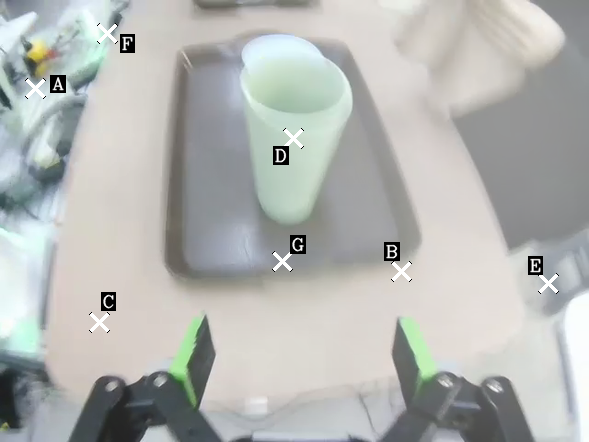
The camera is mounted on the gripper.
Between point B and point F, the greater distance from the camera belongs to point F.
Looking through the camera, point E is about forty-nine inches away.
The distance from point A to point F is ten inches.
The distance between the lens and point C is twelve inches.
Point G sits fourteen inches from the camera.
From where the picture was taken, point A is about twenty-six inches away.
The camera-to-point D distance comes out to ten inches.
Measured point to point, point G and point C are eight inches apart.
